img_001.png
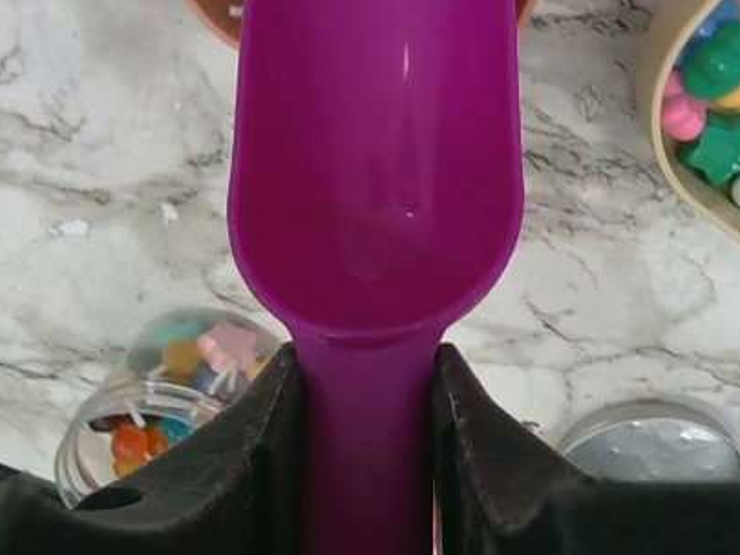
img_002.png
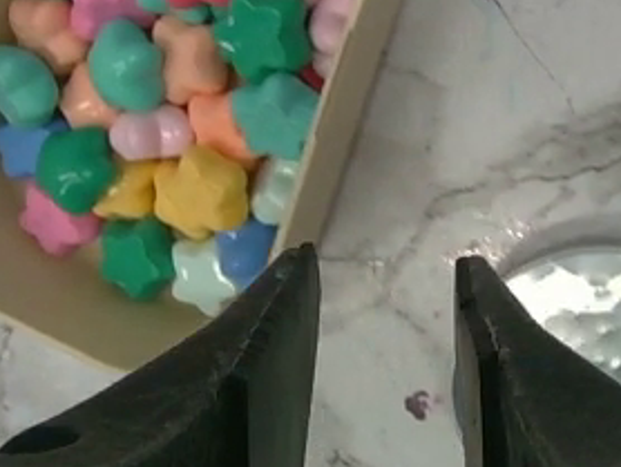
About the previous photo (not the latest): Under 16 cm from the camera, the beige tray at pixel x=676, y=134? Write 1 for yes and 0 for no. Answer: 0
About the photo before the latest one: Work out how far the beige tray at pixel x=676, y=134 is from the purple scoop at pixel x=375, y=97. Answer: ~11 cm
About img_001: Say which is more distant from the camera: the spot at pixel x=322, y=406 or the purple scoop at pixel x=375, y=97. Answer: The purple scoop at pixel x=375, y=97
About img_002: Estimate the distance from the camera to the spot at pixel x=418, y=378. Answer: ~26 cm
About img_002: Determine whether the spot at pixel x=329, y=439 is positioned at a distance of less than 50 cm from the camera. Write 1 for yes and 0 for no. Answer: 1
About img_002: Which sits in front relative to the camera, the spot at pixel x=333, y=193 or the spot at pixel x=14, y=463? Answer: The spot at pixel x=14, y=463
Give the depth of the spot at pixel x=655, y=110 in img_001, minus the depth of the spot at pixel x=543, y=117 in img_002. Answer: -3 cm
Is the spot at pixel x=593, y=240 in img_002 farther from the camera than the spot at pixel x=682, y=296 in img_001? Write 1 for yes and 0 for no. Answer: 0
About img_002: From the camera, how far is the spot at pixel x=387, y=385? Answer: ~26 cm
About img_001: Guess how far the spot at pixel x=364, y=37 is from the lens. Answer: ~16 cm
